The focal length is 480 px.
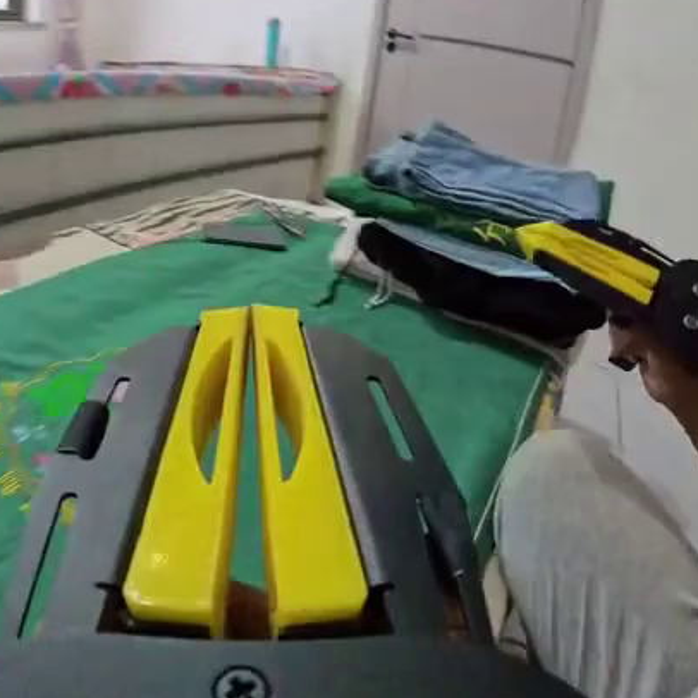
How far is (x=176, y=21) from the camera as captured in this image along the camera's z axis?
300.8cm

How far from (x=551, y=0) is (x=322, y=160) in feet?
5.856

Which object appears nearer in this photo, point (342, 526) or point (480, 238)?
point (342, 526)

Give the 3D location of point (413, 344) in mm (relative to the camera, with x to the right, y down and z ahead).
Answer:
(117, -8, 876)

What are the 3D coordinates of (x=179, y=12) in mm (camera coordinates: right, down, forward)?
(-1192, -2563, 2975)

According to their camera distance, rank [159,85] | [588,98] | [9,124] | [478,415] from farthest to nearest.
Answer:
[588,98], [159,85], [9,124], [478,415]

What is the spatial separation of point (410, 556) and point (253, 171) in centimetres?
272.8

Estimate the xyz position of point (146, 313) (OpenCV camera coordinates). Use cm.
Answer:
(-35.3, -6.1, 79.7)

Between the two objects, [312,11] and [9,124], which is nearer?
[9,124]

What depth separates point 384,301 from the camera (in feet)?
3.332

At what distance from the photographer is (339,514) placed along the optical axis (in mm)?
77

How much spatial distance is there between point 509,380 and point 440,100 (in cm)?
245.3

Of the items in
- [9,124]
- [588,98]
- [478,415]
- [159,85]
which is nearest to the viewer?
[478,415]

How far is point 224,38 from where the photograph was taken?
9.739 feet

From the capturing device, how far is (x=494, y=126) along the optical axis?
265.9cm

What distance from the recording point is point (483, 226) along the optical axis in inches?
32.33

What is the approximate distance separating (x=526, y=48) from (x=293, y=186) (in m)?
1.658

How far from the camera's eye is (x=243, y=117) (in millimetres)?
2289

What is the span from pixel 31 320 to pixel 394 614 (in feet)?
2.677

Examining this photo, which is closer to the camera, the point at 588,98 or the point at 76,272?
the point at 76,272

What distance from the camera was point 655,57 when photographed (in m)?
2.056

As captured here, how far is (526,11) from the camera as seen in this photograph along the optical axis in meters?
2.263

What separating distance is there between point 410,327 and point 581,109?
2.312 metres
